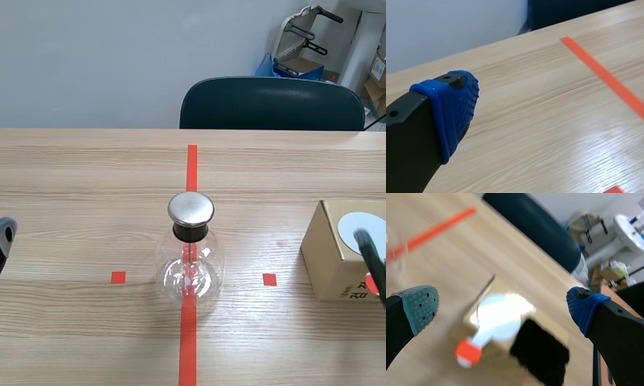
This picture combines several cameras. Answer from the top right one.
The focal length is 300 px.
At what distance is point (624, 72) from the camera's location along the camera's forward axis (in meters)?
0.449

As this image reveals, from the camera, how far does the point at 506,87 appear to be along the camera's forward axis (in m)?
0.474

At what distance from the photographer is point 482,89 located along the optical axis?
48.2 cm

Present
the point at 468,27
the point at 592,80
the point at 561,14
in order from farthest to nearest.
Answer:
the point at 468,27 > the point at 561,14 > the point at 592,80

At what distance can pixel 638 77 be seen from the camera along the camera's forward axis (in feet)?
1.428

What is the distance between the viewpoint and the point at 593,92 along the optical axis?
427mm

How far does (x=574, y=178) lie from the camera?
0.327 meters

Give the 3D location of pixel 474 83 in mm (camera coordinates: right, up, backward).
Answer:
(-17, 6, -128)

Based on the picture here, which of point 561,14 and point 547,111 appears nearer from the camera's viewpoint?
point 547,111

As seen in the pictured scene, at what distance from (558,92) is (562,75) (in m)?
0.042

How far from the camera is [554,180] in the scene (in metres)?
0.330

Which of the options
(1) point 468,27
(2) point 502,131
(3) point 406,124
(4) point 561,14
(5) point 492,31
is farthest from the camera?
(5) point 492,31

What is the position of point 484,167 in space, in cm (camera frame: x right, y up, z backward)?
(-3.4, -8.3, -36.1)

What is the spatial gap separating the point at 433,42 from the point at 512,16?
754 millimetres

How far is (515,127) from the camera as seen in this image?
40.3 cm

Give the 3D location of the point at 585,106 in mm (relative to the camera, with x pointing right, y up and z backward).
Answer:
(98, -13, -409)

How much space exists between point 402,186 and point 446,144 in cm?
2.4

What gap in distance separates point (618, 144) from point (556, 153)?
74 mm

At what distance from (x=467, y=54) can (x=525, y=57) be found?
0.120 metres

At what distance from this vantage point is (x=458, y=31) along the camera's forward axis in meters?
1.230

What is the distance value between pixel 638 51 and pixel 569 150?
24.1 cm

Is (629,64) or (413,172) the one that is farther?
(629,64)

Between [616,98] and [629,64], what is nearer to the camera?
[616,98]
